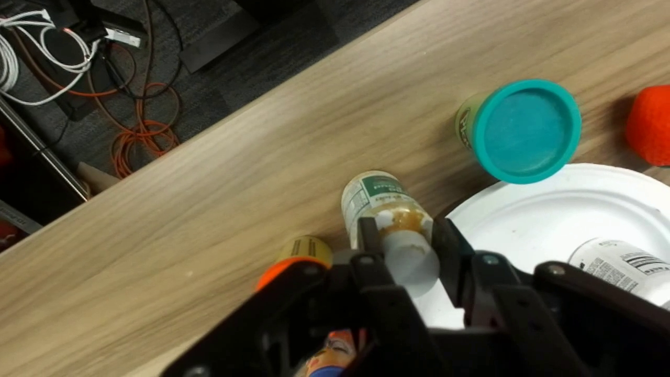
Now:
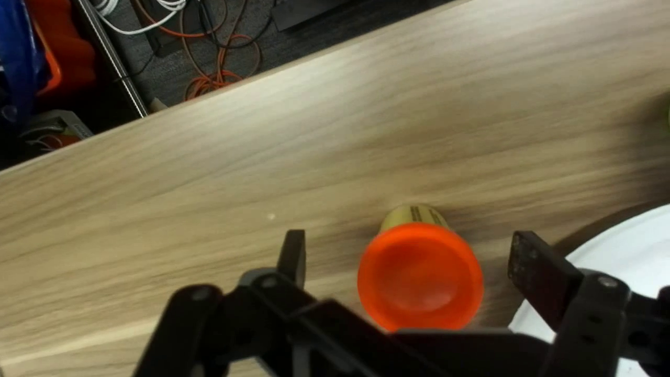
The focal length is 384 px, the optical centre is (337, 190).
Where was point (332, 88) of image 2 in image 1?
[212, 163]
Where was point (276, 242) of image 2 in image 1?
[199, 293]
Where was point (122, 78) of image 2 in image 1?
[41, 151]
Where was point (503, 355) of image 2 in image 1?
on the gripper
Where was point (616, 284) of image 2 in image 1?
on the gripper
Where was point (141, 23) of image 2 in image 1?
[48, 91]
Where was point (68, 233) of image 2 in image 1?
[14, 331]
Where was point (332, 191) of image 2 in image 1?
[233, 241]
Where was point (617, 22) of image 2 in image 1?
[403, 78]
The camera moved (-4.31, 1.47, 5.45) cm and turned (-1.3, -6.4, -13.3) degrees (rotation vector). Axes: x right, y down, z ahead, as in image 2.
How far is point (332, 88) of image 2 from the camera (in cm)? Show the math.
Same point in image 1: (212, 163)
Lens distortion: small
Without the rotation = (212, 163) rotated by (1.3, 6.4, 13.3) degrees = (268, 133)
Shift in x = 268 − 332 = -64 px
Pixels from centre = 268 − 337 = -69 px
Depth = (focal length × move right − pixels from centre × move ahead) ÷ shift = (384 × (-4.31) − (-69) × 5.45) ÷ (-64) = (-1655.04 − (-376.05)) ÷ (-64) = -1278.99 ÷ (-64) = 20.0 cm
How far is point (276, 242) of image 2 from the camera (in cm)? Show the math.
Same point in image 1: (199, 293)
Lens distortion: small
Without the rotation = (199, 293) rotated by (1.3, 6.4, 13.3) degrees = (228, 252)
Shift in x = 228 − 276 = -48 px
Pixels from centre = 228 − 337 = -109 px
Depth = (focal length × move right − pixels from centre × move ahead) ÷ shift = (384 × (-4.31) − (-109) × 5.45) ÷ (-48) = (-1655.04 − (-594.05)) ÷ (-48) = -1060.99 ÷ (-48) = 22.1 cm
